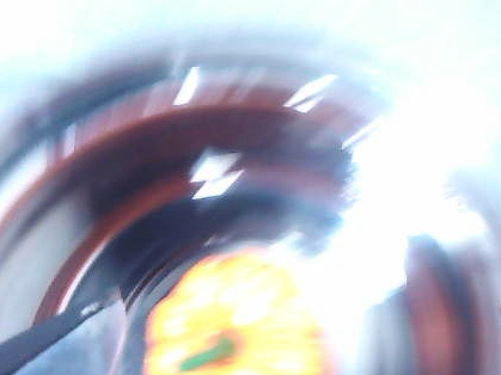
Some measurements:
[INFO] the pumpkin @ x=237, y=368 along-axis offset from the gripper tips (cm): 7.1
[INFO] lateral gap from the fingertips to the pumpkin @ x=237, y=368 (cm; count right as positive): -3.2
